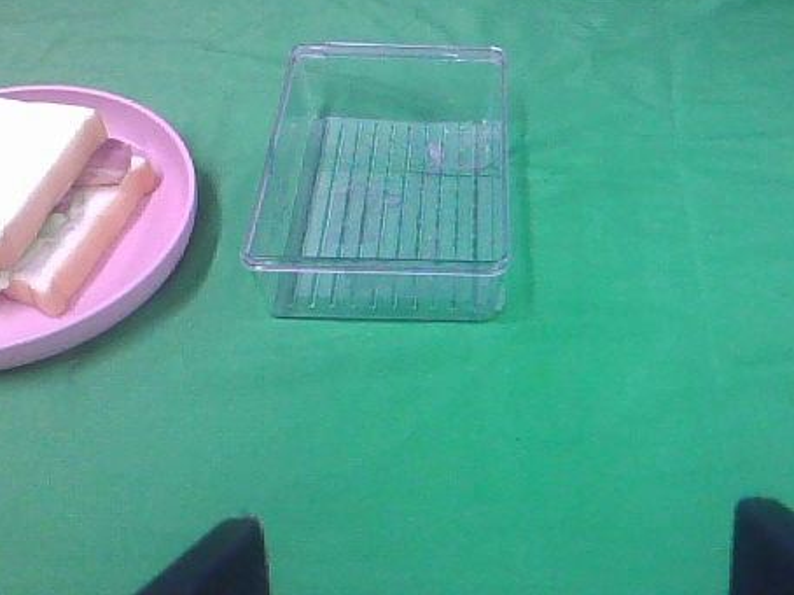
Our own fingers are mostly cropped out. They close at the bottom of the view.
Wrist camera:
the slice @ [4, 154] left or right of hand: left
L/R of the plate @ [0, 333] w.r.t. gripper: left
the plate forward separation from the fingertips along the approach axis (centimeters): 30.9
